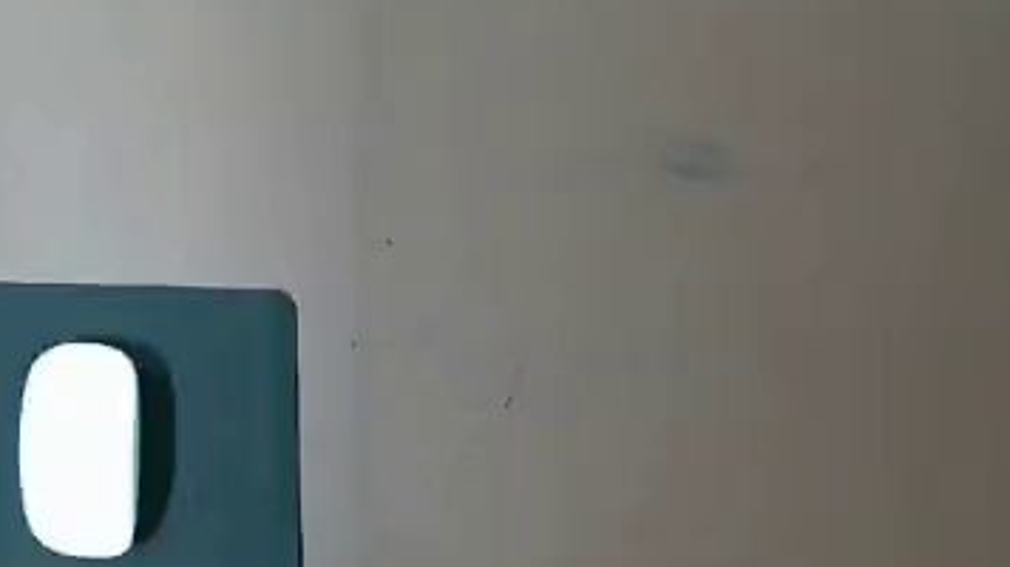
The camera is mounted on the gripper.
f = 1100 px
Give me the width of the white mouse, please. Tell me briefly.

Approximately 6 centimetres.

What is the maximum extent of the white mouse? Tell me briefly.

About 11 centimetres, I think.

